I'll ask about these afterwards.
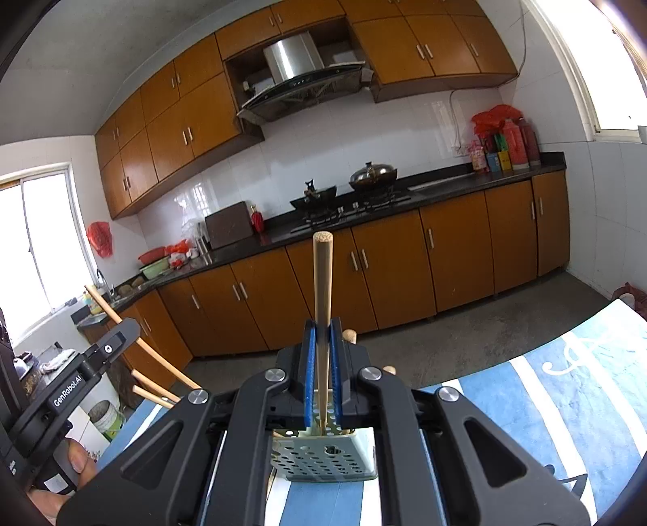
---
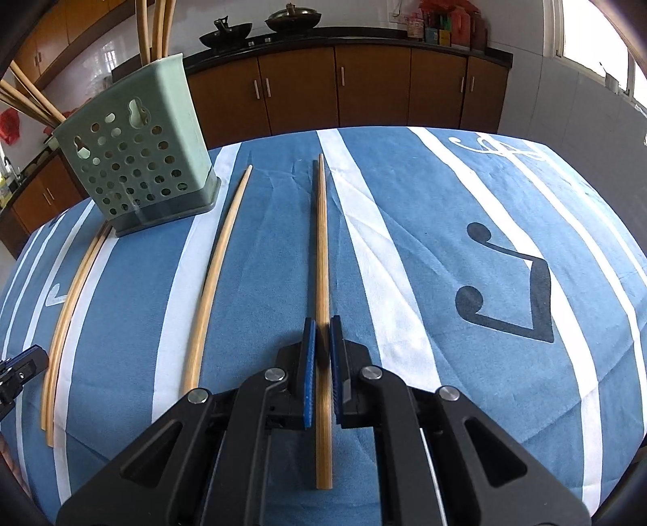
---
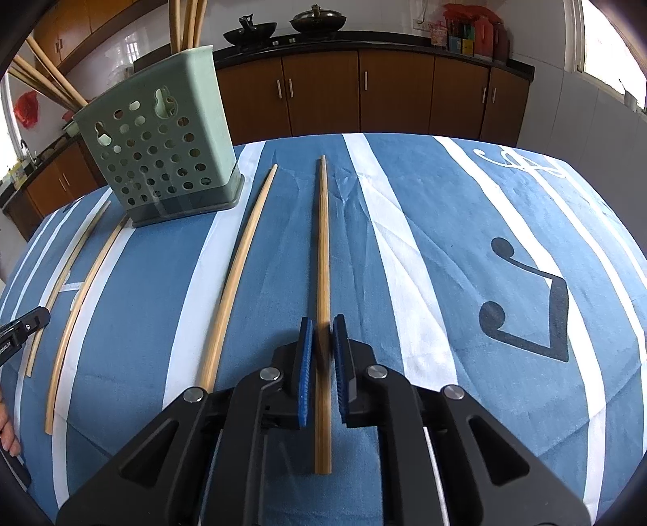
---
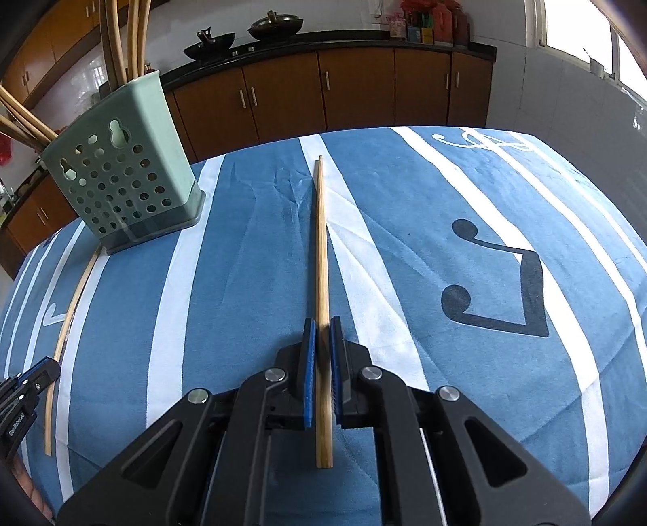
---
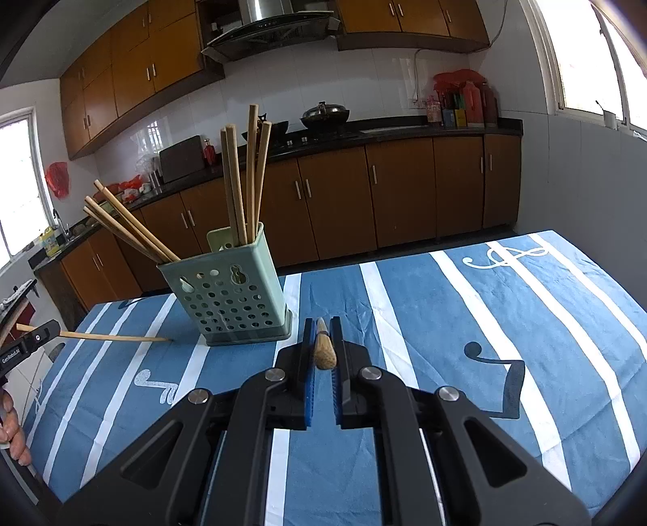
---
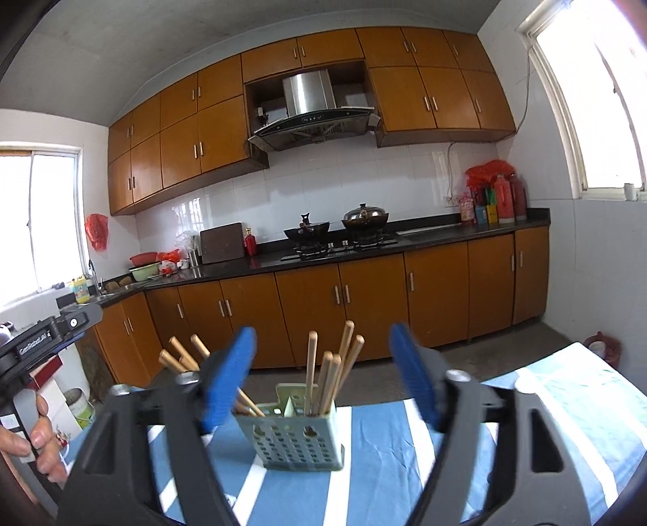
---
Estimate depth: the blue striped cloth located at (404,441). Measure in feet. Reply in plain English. The scene depth at the blue striped cloth located at (404,441) is 1.0 ft.
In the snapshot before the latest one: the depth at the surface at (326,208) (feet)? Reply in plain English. The camera sees the surface at (326,208) at a depth of 4.7 ft.
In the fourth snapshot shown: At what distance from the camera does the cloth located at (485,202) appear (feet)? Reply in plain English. The cloth located at (485,202) is at a depth of 0.6 ft.
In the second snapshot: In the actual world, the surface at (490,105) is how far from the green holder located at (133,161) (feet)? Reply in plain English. The segment joining the surface at (490,105) and the green holder located at (133,161) has a length of 6.1 ft.
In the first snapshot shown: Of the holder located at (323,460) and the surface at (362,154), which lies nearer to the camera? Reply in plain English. Of the two, the holder located at (323,460) and the surface at (362,154), the one nearest the camera is the holder located at (323,460).
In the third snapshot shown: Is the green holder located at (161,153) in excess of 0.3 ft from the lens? yes
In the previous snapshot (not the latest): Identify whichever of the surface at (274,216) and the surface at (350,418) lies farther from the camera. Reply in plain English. When the surface at (274,216) and the surface at (350,418) are compared by camera distance, the farther is the surface at (274,216).
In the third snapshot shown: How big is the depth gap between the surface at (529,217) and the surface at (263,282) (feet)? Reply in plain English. Taking the surface at (263,282) as the reference, the surface at (529,217) is farther away by 0.1 ft.
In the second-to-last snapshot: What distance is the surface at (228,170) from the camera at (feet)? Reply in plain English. The camera sees the surface at (228,170) at a depth of 0.6 ft.
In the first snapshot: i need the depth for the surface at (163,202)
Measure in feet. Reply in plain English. The estimated depth of the surface at (163,202) from the camera is 6.7 ft.
